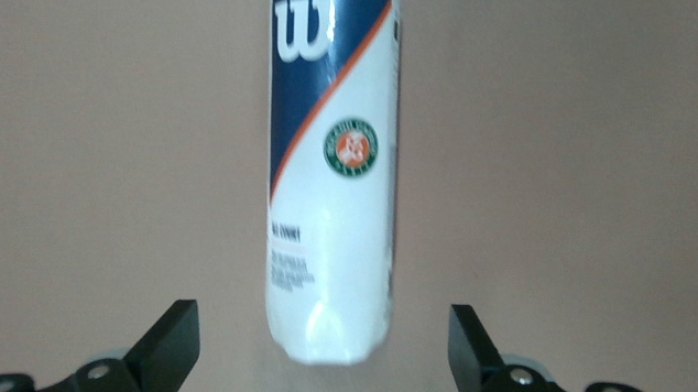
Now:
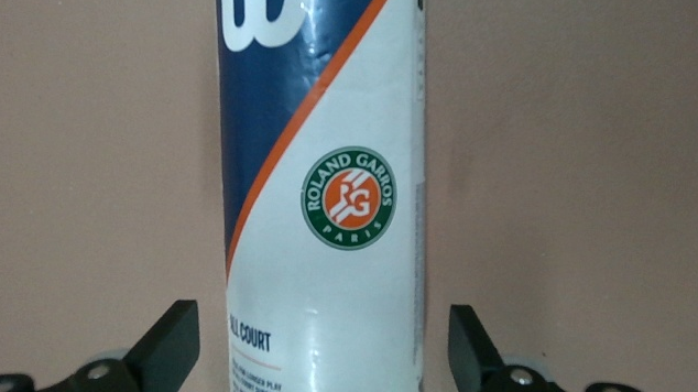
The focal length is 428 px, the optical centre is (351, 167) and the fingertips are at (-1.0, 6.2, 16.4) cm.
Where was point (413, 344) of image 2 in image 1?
[385, 243]
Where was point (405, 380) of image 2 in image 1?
[380, 265]
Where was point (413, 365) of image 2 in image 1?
[385, 257]
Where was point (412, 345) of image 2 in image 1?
[385, 243]
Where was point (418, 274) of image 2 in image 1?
[391, 201]
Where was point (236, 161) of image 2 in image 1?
[282, 124]
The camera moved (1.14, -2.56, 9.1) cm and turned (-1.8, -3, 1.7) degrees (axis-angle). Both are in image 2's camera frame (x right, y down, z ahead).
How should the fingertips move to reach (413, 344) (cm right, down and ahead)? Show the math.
Same point in image 1: (385, 243)
Lens distortion: small
Corrected for the turn = (385, 243) rotated by (1.8, 3, -1.7) degrees = (409, 228)
Shift in y = 228 - 344 = -116 px
Pixels from centre = 228 - 167 = 61 px
Depth = (focal length · move down - pixels from centre · move ahead) / shift = (428 · (-2.56) - 61 · 9.1) / (-116) = (-1095.68 - 555.1) / (-116) = -1650.78 / (-116) = 14.2 cm
Right of the camera = (x - centre x) · depth / focal length = (413 - 351) · 14.2 / 428 = 2.1 cm
Down from the camera = (y - centre y) · depth / focal length = (344 - 167) · 14.2 / 428 = 5.9 cm
Offset = (right, down, depth) - fingertips = (2.1, 5.9, 14.2) - (-1.0, 6.2, 16.4) = (3.1, -0.3, -2.2) cm
Is that point where the fingertips would close? maybe
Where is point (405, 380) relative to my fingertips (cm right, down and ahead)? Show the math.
Same point in image 1: (380, 265)
Lens distortion: small
Corrected for the turn = (380, 265) rotated by (1.8, 3, -1.7) degrees = (405, 250)
Shift in y = 250 - 380 = -130 px
Pixels from centre = 250 - 167 = 83 px
Depth = (focal length · move down - pixels from centre · move ahead) / shift = (428 · (-2.56) - 83 · 9.1) / (-130) = (-1095.68 - 755.3) / (-130) = -1850.98 / (-130) = 14.2 cm
Right of the camera = (x - centre x) · depth / focal length = (405 - 351) · 14.2 / 428 = 1.8 cm
Down from the camera = (y - centre y) · depth / focal length = (380 - 167) · 14.2 / 428 = 7.1 cm
Offset = (right, down, depth) - fingertips = (1.8, 7.1, 14.2) - (-1.0, 6.2, 16.4) = (2.8, 0.9, -2.2) cm
Is that point where the fingertips would close? maybe
